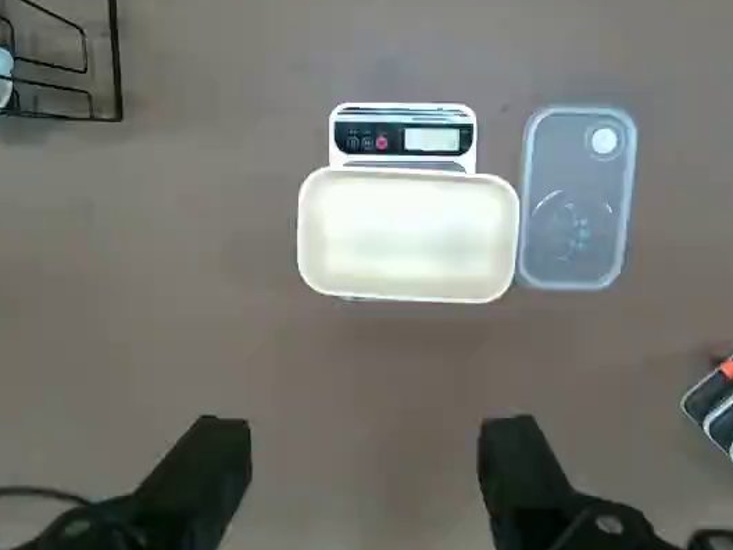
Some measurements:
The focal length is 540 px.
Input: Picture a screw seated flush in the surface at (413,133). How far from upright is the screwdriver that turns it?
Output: ~1 degree
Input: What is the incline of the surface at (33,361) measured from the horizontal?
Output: ~0 degrees
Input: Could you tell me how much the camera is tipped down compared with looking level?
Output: ~75 degrees
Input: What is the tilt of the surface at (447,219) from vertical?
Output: ~78 degrees
